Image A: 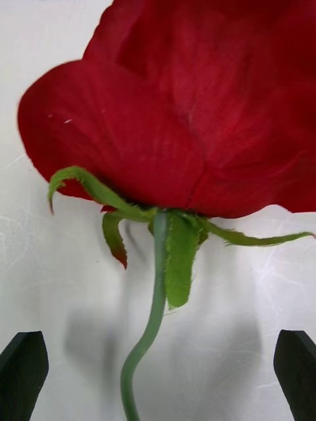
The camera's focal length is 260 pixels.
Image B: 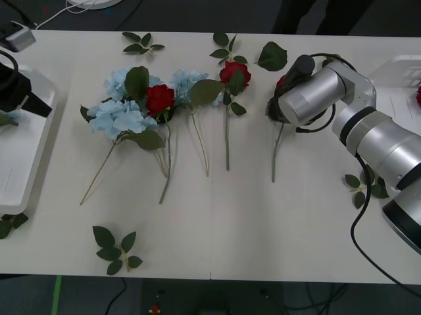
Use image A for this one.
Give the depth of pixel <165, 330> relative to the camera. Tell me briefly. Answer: Somewhere near 0.116 metres.
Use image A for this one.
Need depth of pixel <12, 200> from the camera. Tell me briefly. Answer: It's about 0.116 metres away.
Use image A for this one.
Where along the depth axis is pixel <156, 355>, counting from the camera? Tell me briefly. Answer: It's 0.117 metres away.
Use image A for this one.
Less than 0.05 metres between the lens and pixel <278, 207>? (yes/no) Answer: no
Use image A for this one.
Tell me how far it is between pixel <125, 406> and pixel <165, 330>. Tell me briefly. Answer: Best guess: 0.039 metres.
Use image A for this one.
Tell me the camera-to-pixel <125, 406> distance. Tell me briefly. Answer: Looks like 0.117 metres.
